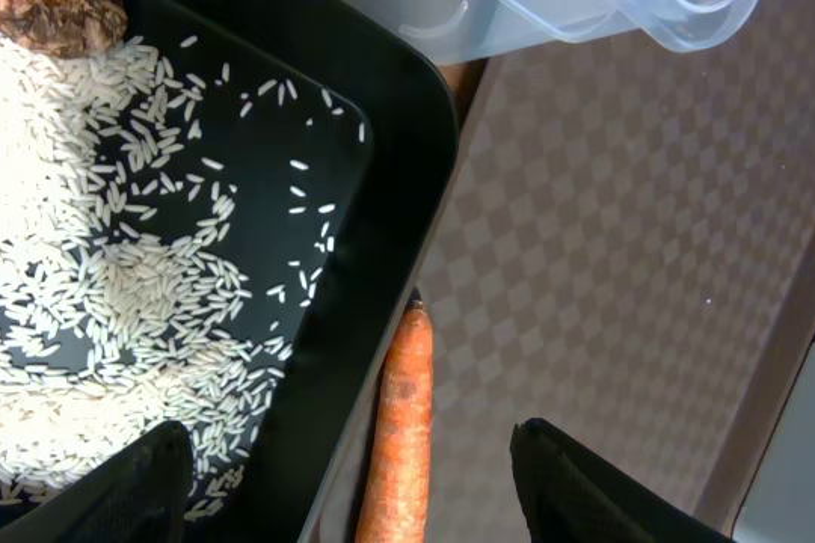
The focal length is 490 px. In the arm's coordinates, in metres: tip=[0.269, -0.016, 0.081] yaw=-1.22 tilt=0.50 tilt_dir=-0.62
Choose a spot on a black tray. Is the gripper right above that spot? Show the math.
Black tray: at (317, 36)
Where the gripper would land: (247, 324)
Error right in the image ≈ 0.018 m
Error up in the image ≈ 0.092 m
Image right, in the arm's axes = (cos(yaw), sin(yaw)) = (cos(-1.22), sin(-1.22)) = (0.344, -0.939)
Image up, in the arm's axes = (-sin(yaw), cos(yaw)) = (0.939, 0.344)
Move = error right × image right + error up × image up = 0.018 × (0.344, -0.939) + 0.092 × (0.939, 0.344) = (0.093, 0.015) m
Target = tip + move = (0.269, -0.016) + (0.093, 0.015) = (0.362, -0.001) m
Length of the move = √(0.093² + 0.015²) = 0.094 m
Lined up (within 0.02 m)? 0.094 ≥ 0.02, so no
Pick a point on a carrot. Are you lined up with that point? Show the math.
Carrot: at (391, 519)
Where the gripper would land: (247, 324)
Error right in the image ≈ 0.048 m
Error up in the image ≈ -0.077 m
Image right, in the arm's axes = (cos(yaw), sin(yaw)) = (cos(-1.22), sin(-1.22)) = (0.344, -0.939)
Image up, in the arm's axes = (-sin(yaw), cos(yaw)) = (0.939, 0.344)
Move = error right × image right + error up × image up = 0.048 × (0.344, -0.939) + (-0.077) × (0.939, 0.344) = (-0.056, -0.072) m
Target = tip + move = (0.269, -0.016) + (-0.056, -0.072) = (0.213, -0.088) m
Length of the move = √((-0.056)² + (-0.072)²) = 0.091 m
Lined up (within 0.02 m)? 0.091 ≥ 0.02, so no
